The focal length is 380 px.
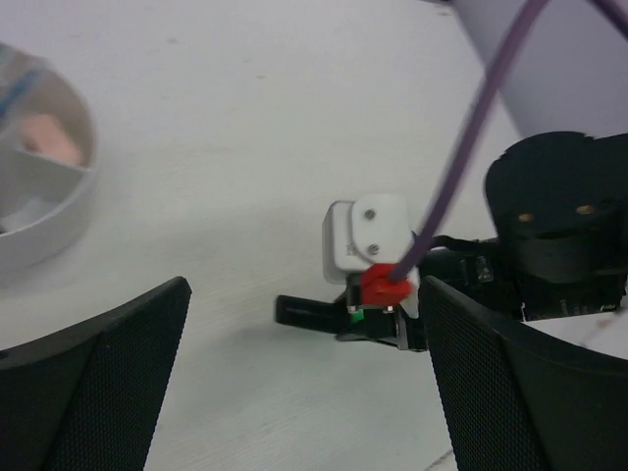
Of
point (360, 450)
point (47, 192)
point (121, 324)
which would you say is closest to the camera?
point (121, 324)

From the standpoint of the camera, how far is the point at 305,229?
43.1 centimetres

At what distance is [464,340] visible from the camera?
0.342 ft

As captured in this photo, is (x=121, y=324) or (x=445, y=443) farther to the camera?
(x=445, y=443)

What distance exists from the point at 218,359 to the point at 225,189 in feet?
0.56

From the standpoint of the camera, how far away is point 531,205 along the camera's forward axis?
0.17 metres

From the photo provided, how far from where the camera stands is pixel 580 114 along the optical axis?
0.70 m

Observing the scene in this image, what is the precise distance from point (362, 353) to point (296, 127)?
11.10 inches

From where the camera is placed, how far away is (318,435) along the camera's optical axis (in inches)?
13.95

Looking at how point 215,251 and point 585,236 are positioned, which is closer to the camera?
point 585,236

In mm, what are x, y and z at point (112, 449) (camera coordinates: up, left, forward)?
(-53, 52, 95)

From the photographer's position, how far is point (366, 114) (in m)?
0.55

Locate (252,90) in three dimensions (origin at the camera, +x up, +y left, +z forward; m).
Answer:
(0.181, 0.082, 0.467)

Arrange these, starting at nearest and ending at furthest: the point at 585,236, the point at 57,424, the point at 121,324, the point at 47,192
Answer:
the point at 57,424 < the point at 121,324 < the point at 585,236 < the point at 47,192

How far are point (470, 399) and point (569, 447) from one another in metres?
0.04

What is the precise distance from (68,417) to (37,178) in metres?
0.25

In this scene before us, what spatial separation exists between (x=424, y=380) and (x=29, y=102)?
1.459 ft

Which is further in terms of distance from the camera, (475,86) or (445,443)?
(475,86)

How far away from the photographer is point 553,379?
6.8cm

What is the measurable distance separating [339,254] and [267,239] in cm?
22.9

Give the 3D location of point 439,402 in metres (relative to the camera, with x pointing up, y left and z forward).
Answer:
(-0.186, -0.135, 0.431)

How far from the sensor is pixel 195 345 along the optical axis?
0.33 m

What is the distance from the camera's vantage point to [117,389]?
0.317ft
